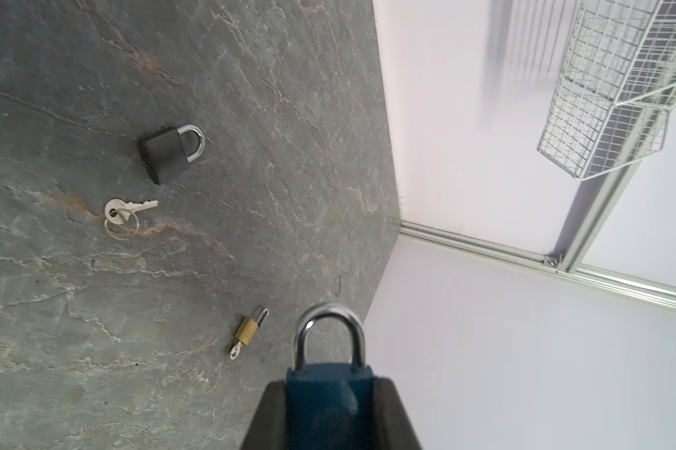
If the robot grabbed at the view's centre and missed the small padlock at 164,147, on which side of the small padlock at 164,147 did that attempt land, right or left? right
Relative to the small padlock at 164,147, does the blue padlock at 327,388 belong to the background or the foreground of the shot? the foreground
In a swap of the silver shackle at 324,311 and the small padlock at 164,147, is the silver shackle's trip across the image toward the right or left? left
